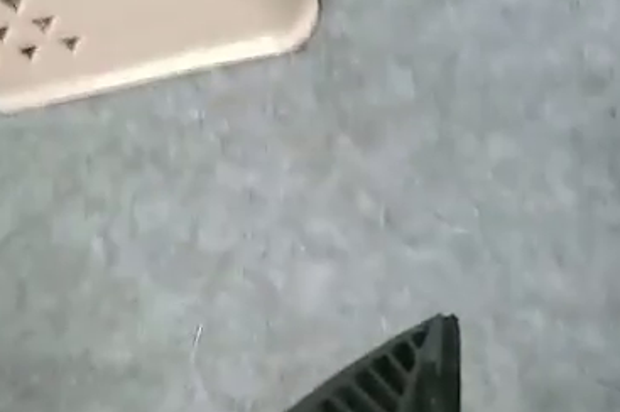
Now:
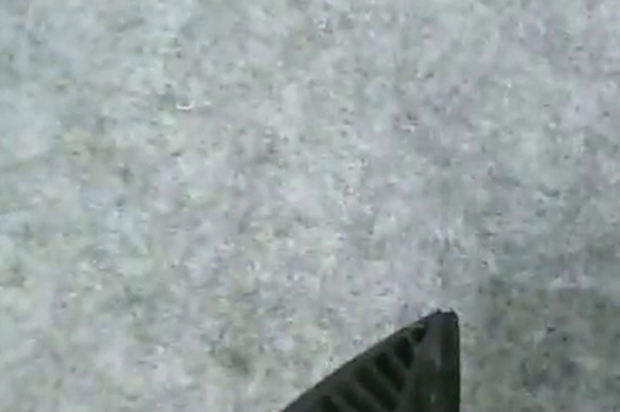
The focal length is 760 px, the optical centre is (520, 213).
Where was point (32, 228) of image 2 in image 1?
out of view
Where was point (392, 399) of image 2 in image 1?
on the gripper
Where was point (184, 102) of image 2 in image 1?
out of view
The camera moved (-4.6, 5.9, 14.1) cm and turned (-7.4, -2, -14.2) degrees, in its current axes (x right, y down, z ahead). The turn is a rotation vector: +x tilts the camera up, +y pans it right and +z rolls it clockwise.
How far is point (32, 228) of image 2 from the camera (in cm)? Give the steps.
In image 1: out of view, so can't triangulate
Depth ≈ 14.3 cm
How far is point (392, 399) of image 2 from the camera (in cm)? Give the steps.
In image 1: it moves with the camera, so can't triangulate
Depth ≈ 10.7 cm
